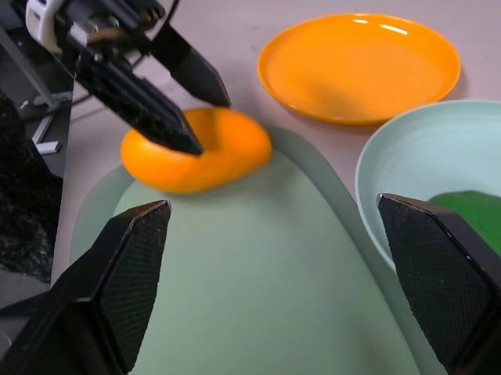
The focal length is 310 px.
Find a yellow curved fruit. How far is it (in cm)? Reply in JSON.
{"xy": [236, 144], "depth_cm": 21.1}
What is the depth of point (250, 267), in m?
0.21
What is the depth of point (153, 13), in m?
0.17
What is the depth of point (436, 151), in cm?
24.3
